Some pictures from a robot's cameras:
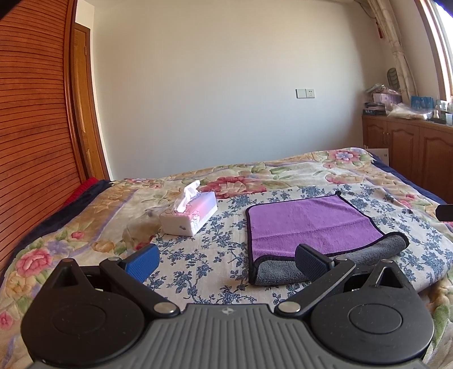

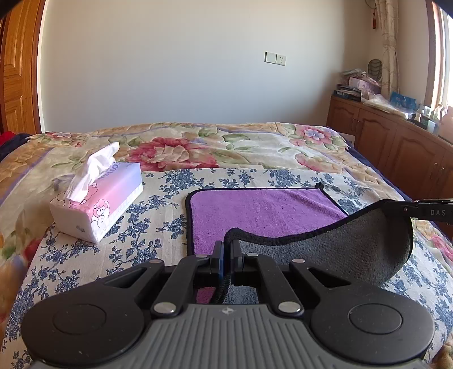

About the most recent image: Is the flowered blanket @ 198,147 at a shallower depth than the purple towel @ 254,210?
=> no
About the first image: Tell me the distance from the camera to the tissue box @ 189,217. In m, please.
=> approximately 0.46 metres
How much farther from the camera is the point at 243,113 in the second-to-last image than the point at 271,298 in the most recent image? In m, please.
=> 1.60 metres
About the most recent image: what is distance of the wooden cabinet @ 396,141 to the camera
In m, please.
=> approximately 0.96 metres
